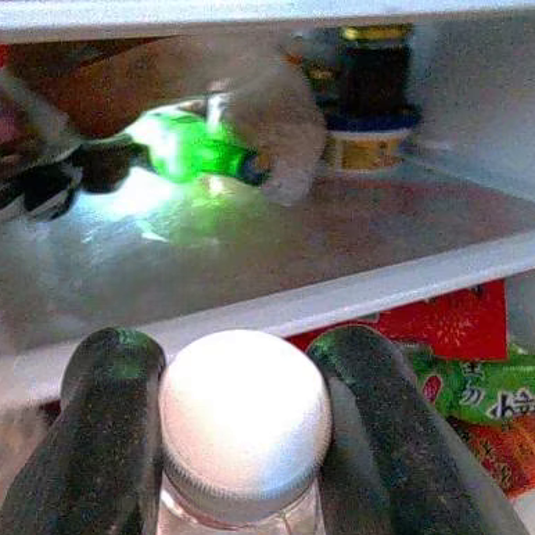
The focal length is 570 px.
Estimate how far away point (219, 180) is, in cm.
53.2
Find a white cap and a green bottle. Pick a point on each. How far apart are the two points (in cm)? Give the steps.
White cap: at (244, 402), depth ≈ 8.0 cm
Green bottle: at (186, 146), depth ≈ 52.6 cm
Difference across the image ≈ 18.4 cm
Depth difference = 52.6 − 8.0 = 44.6 cm
Distance = √(difference across the image² + depth difference²) = √(18.4² + 44.6²) = 48.2 cm
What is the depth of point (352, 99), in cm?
54.9
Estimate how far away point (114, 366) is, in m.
0.082
